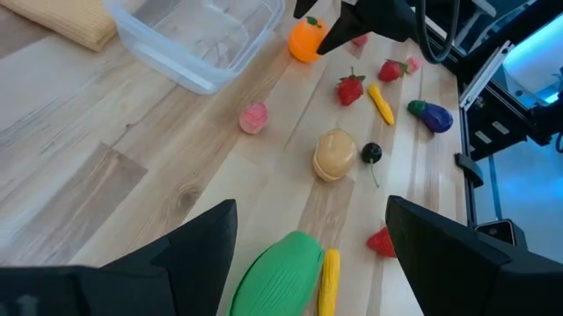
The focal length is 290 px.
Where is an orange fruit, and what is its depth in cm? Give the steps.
Position in the image: (308, 34)
Endpoints: (300, 61), (312, 18)
Size in the image = sqrt((312 - 300)^2 + (61 - 18)^2) = 45 px
Physical size ≈ 5.3 cm
Depth = focal length * physical size / size in the image = 290 * 5.3 / 45 = 34.2 cm
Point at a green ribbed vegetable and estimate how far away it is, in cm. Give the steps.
Position in the image: (276, 286)
Endpoints: (251, 267), (310, 297)
Size in the image = sqrt((310 - 251)^2 + (297 - 267)^2) = 66 px
Physical size ≈ 4.6 cm
Depth = focal length * physical size / size in the image = 290 * 4.6 / 66 = 20.2 cm
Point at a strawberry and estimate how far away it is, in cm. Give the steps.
Position in the image: (348, 88)
Endpoints: (339, 98), (362, 75)
Size in the image = sqrt((362 - 339)^2 + (98 - 75)^2) = 33 px
Physical size ≈ 4.3 cm
Depth = focal length * physical size / size in the image = 290 * 4.3 / 33 = 37.8 cm
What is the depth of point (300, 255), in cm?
20.3
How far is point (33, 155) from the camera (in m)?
0.190
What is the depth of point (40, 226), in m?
0.174
